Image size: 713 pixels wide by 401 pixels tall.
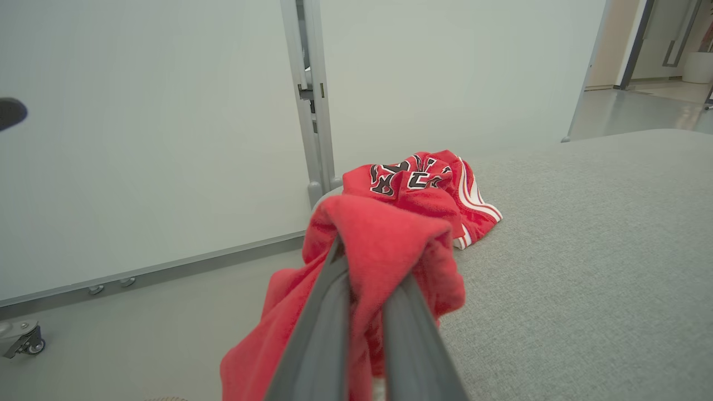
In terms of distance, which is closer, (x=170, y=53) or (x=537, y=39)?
(x=170, y=53)

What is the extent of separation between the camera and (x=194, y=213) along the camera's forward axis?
2.261 feet

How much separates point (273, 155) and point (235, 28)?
0.282 m

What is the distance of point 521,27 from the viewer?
2.406 ft

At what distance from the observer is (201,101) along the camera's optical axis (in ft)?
1.928

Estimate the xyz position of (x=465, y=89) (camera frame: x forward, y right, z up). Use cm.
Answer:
(77.0, 30.7, 31.4)

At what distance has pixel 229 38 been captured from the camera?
55.4 centimetres

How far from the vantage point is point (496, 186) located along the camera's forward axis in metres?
0.414

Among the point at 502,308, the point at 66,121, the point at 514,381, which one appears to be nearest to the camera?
the point at 514,381

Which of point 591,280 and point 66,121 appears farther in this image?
point 66,121

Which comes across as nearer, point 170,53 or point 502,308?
point 502,308

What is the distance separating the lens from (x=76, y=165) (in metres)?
0.559

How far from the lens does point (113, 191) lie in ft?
1.986

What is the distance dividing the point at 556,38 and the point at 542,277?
87.0 cm

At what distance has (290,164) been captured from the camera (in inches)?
28.19

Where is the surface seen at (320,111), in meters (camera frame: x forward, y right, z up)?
(0.681, -0.092, 0.223)

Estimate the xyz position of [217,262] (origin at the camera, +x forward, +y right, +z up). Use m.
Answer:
(0.790, -0.408, -0.180)

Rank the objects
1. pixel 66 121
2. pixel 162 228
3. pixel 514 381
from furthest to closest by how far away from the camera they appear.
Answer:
pixel 162 228 → pixel 66 121 → pixel 514 381

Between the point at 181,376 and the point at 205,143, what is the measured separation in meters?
0.495

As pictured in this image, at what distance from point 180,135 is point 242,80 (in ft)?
0.606

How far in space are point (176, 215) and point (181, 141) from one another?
0.632ft

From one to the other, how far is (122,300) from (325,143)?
2.266 feet

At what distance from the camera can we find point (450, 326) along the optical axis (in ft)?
0.753
